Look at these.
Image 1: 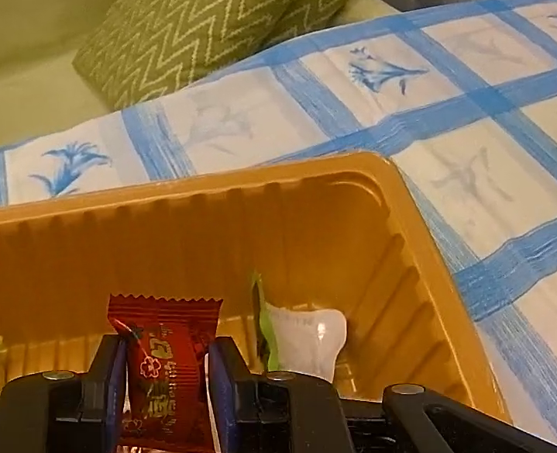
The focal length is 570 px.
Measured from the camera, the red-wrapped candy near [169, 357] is 0.134 m away.
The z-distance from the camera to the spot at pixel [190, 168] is 0.345 m.
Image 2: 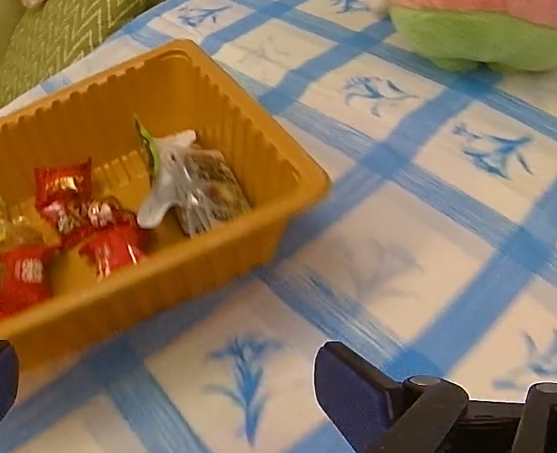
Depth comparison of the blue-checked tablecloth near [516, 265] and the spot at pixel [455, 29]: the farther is the spot at pixel [455, 29].
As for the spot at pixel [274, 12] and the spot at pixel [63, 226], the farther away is the spot at pixel [274, 12].
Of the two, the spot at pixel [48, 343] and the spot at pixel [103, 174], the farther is the spot at pixel [103, 174].
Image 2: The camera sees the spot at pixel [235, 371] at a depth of 0.308 m.
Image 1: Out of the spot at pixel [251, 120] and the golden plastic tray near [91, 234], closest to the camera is the golden plastic tray near [91, 234].
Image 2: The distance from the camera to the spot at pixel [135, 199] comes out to 0.414 m.
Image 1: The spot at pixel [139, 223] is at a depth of 0.237 m.
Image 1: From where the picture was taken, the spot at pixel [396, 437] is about 0.086 m away.
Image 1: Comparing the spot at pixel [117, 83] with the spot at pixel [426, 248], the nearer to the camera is the spot at pixel [426, 248].
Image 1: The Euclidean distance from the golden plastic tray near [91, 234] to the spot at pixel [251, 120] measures 0.169 m.
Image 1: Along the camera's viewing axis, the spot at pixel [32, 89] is 1.012 m out.
